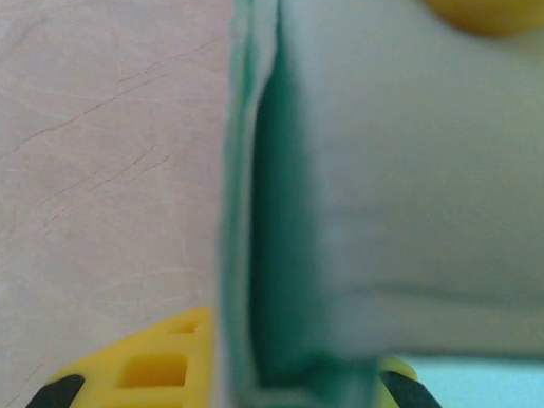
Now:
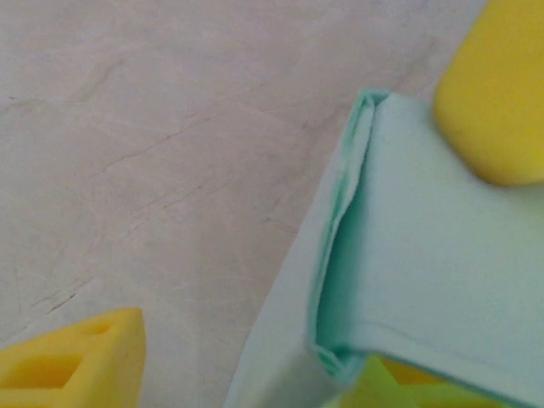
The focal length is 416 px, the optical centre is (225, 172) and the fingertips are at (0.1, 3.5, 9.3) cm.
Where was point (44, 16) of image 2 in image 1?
out of view
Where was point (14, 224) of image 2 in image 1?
out of view
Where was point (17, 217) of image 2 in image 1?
out of view
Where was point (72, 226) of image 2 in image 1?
out of view
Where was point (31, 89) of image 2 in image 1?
out of view
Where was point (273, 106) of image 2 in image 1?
[225, 64]
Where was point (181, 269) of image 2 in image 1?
[110, 263]
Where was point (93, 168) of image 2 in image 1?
[3, 146]
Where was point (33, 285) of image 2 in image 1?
out of view
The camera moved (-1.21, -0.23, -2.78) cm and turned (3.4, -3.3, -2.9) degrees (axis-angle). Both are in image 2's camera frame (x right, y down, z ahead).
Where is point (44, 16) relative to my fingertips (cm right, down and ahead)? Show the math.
Same point in image 1: out of view, so can't triangulate
Estimated depth ≈ 24.6 cm
Right of the camera = (x − centre x) × depth / focal length = (44 − 225) × 24.6 / 416 = -10.7 cm
Down from the camera = (y − centre y) × depth / focal length = (16 − 172) × 24.6 / 416 = -9.2 cm
From the fingertips = (right, down, depth) − fingertips = (-10.7, -9.2, 24.6) − (0.1, 3.5, 9.3) = (-10.8, -12.7, 15.3) cm
Would the fingertips close on that exact spot? no
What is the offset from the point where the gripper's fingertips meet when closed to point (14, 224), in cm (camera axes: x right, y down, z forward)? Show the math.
Same point in image 1: out of view, so can't triangulate
Estimated depth ≈ 15.1 cm
Right of the camera = (x − centre x) × depth / focal length = (14 − 225) × 15.1 / 416 = -7.7 cm
Down from the camera = (y − centre y) × depth / focal length = (224 − 172) × 15.1 / 416 = 1.9 cm
From the fingertips = (right, down, depth) − fingertips = (-7.7, 1.9, 15.1) − (0.1, 3.5, 9.3) = (-7.8, -1.6, 5.8) cm
Would the fingertips close on that exact spot? no
